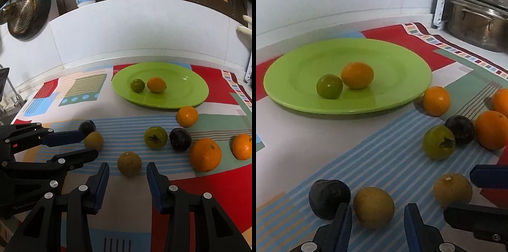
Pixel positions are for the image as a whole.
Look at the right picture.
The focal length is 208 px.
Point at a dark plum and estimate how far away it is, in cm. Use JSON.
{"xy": [328, 199], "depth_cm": 12.3}
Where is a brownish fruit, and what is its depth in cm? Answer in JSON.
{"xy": [374, 207], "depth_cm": 12.1}
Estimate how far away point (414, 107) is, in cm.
22.6
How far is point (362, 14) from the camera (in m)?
0.352
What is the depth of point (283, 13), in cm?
24.7
